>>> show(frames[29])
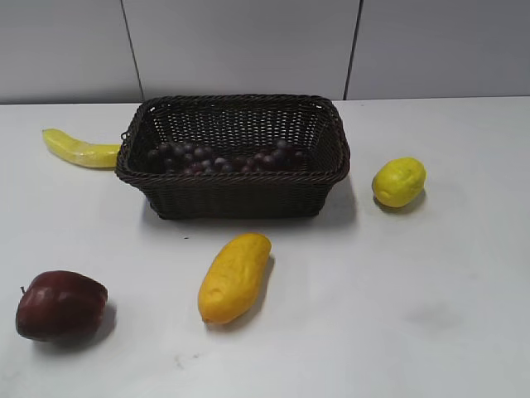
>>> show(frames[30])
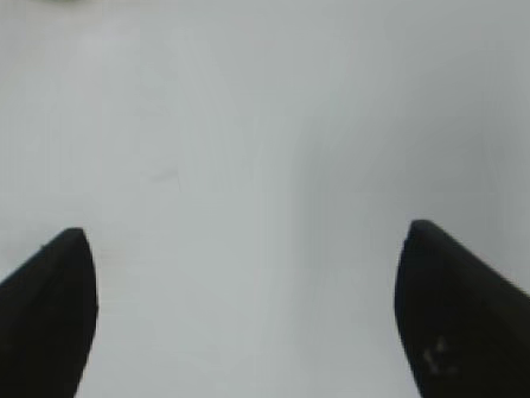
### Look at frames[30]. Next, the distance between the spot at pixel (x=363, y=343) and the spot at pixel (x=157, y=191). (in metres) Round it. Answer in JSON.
{"estimate_m": 0.15}

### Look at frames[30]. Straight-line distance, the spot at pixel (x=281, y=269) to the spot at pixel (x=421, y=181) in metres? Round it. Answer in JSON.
{"estimate_m": 0.10}

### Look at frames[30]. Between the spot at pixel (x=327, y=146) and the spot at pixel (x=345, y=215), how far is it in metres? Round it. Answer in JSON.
{"estimate_m": 0.04}

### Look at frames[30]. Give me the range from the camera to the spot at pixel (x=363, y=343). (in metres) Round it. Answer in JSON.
{"estimate_m": 0.36}

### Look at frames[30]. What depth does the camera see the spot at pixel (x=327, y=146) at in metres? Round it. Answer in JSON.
{"estimate_m": 0.34}

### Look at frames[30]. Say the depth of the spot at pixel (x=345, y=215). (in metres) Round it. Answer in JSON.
{"estimate_m": 0.35}

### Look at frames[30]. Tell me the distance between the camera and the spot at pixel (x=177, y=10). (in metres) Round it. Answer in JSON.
{"estimate_m": 0.32}

